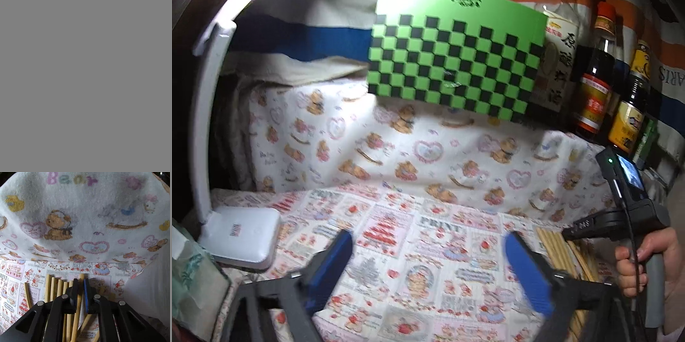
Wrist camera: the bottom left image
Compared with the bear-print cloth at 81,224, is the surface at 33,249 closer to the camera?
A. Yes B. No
B. No
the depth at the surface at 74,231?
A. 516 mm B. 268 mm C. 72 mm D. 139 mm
C. 72 mm
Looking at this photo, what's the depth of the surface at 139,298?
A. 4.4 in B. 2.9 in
A. 4.4 in
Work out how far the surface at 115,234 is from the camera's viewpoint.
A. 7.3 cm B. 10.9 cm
A. 7.3 cm
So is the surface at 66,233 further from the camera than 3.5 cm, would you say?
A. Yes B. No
A. Yes
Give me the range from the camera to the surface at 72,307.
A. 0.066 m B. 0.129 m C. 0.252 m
A. 0.066 m
